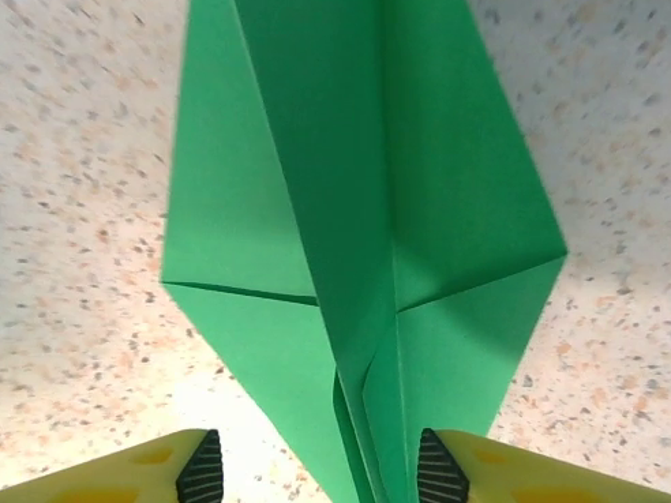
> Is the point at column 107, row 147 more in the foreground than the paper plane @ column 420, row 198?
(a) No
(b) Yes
(a)
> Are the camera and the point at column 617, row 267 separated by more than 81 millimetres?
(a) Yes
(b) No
(a)
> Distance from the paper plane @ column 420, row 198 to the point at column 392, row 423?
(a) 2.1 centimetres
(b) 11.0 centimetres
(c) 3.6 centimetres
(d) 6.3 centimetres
(d)
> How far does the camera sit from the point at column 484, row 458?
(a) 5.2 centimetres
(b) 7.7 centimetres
(b)
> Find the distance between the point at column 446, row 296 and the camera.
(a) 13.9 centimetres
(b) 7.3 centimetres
(a)
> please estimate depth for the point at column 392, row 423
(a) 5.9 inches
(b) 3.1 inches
(a)
